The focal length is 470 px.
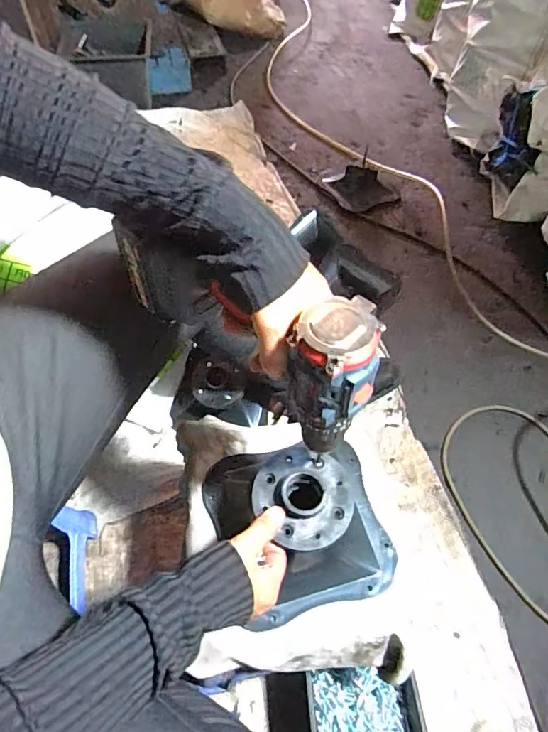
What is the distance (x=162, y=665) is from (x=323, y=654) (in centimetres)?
19.8

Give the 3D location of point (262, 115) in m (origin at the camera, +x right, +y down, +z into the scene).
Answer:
(-0.036, -0.811, 1.512)

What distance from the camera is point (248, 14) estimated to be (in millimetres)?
1741

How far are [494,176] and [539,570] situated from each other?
38.67 inches

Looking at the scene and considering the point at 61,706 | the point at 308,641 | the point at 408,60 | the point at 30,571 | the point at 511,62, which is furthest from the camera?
the point at 408,60

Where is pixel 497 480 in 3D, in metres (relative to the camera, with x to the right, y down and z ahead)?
(0.395, 0.201, 0.824)

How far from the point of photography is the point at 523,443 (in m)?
0.865

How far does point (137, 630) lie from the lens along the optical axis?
0.333 meters

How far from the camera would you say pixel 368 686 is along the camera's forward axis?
0.575 meters

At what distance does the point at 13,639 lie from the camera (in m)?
0.362

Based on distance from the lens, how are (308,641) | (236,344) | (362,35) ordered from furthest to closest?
(362,35), (236,344), (308,641)

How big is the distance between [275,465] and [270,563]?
91mm

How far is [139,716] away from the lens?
1.068ft

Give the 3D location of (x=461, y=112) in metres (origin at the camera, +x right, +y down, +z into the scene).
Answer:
(0.579, -0.781, 1.439)

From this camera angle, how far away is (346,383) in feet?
1.046

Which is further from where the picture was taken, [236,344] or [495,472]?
[495,472]

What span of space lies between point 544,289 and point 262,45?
4.657ft

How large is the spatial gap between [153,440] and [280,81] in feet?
4.551

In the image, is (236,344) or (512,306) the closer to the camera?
(236,344)

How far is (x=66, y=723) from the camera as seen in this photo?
0.954ft

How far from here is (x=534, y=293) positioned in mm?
1066

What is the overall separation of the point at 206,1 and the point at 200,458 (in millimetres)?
1823

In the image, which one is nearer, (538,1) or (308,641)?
(308,641)
